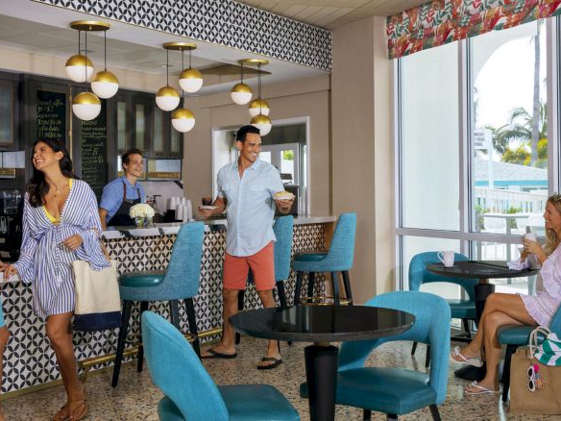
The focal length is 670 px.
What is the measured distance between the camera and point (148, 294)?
4.34 metres

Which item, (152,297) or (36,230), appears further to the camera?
(152,297)

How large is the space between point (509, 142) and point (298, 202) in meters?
2.72

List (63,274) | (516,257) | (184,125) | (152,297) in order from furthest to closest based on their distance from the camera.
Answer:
(184,125) → (516,257) → (152,297) → (63,274)

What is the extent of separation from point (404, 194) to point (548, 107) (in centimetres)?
187

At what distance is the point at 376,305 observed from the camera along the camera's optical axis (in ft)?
9.98

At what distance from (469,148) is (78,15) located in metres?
3.41

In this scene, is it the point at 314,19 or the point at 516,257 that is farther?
the point at 314,19

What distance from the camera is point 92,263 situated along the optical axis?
3.64 metres

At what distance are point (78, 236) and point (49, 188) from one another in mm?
303

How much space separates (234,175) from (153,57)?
11.1 ft

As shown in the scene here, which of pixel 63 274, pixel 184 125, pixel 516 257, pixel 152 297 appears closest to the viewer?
pixel 63 274

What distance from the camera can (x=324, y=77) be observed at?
23.5ft

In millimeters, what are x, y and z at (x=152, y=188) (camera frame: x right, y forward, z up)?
(-1716, 8963, 289)

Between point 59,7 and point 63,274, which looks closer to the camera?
point 63,274

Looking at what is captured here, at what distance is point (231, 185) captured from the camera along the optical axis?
5000 millimetres

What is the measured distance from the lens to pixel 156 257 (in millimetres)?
5140

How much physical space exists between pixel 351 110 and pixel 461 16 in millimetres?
1496

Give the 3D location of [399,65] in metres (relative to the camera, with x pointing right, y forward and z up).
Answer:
(1.18, 6.61, 1.44)

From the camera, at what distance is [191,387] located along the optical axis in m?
2.14

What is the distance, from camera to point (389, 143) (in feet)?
21.9

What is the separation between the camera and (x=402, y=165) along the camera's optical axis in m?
6.64

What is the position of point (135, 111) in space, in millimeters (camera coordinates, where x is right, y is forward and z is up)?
(-1843, 8544, 1268)
